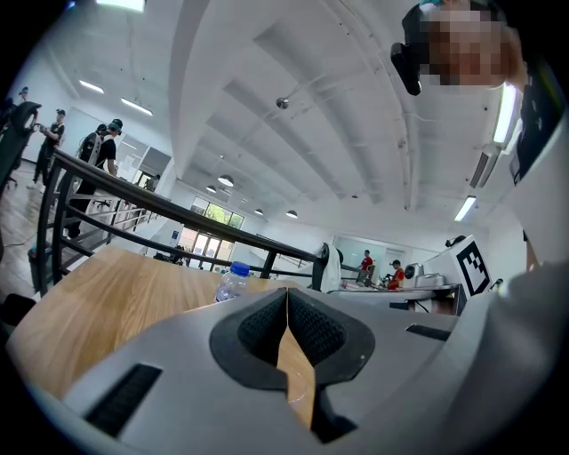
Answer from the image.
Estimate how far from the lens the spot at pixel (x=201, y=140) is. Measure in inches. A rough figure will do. 167 in.
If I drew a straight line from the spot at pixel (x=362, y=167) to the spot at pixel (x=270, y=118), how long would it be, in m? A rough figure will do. 2.92 m.
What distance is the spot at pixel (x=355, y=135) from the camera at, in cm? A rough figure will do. 261 cm.
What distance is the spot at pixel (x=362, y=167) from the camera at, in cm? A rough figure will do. 347 cm.
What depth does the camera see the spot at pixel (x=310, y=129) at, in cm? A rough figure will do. 300 cm.
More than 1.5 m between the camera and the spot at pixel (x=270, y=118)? Yes.
